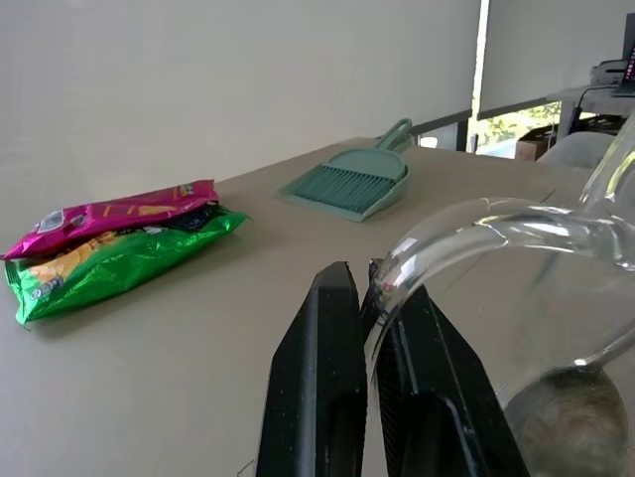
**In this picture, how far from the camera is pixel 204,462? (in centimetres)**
19cm.

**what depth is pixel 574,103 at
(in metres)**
1.22m.

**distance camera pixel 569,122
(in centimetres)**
126cm.

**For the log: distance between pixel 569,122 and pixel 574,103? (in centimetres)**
6cm.

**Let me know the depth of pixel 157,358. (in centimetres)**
26cm.

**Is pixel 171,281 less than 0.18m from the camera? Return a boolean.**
False

